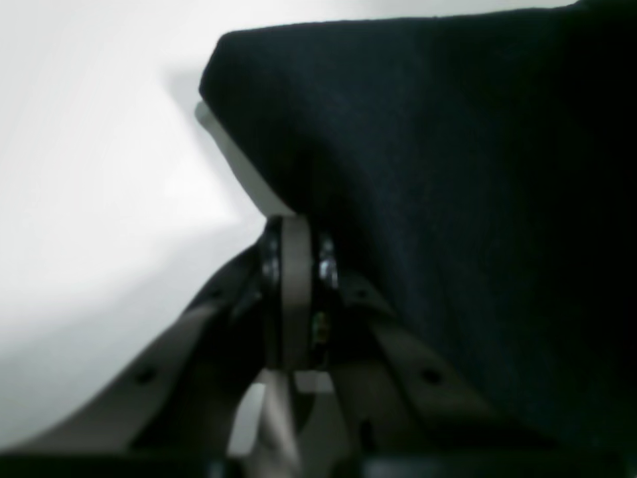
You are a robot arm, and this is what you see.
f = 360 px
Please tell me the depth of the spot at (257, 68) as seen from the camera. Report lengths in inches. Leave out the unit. 4.8
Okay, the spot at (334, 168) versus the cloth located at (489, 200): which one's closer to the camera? spot at (334, 168)
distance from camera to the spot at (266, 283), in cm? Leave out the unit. 9.3
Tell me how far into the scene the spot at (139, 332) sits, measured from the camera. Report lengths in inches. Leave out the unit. 4.6
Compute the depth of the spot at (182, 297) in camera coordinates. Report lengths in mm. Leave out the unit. 123
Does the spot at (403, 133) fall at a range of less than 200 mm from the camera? Yep.
